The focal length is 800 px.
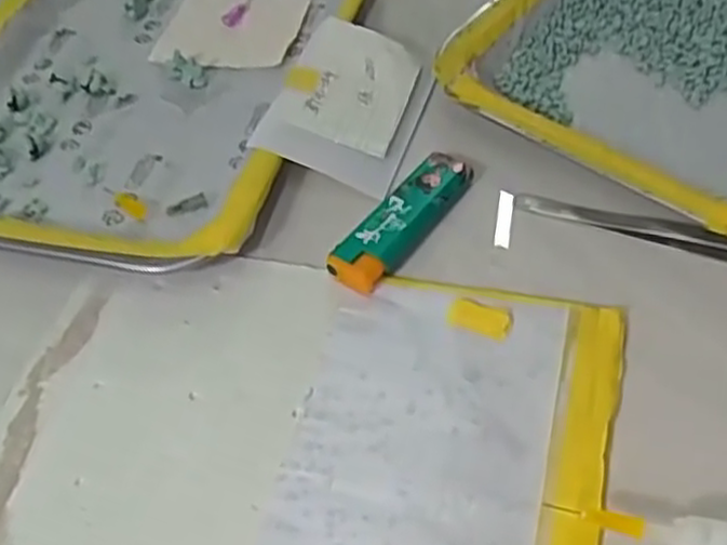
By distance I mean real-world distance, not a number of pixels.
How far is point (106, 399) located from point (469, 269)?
14.6 centimetres

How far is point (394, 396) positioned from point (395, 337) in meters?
0.025

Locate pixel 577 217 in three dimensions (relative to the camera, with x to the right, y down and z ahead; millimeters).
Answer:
(91, -23, 335)

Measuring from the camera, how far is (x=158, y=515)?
0.275 m

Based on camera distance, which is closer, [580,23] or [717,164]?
[717,164]

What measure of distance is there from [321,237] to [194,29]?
165 mm

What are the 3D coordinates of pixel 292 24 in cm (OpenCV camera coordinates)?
(-3.8, -13.5, 44.0)

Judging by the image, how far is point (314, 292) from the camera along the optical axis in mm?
324

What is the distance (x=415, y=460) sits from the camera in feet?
0.896

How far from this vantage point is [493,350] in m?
0.296

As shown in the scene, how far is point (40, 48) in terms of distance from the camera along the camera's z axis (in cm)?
44.9

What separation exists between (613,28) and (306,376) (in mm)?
248

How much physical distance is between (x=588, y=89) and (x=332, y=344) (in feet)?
0.609

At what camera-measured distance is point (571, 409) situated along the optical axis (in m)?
0.277

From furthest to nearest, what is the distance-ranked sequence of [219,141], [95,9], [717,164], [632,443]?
[95,9]
[219,141]
[717,164]
[632,443]

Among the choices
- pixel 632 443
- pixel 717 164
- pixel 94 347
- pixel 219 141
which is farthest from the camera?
pixel 219 141

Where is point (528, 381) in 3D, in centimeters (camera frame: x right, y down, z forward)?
(6.0, 3.9, 28.6)

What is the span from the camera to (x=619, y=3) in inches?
16.31

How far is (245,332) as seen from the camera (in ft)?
1.040

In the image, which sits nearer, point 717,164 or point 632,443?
point 632,443

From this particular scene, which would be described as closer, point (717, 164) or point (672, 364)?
point (672, 364)

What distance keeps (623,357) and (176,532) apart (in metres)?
0.167

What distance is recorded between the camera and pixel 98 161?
15.28 inches
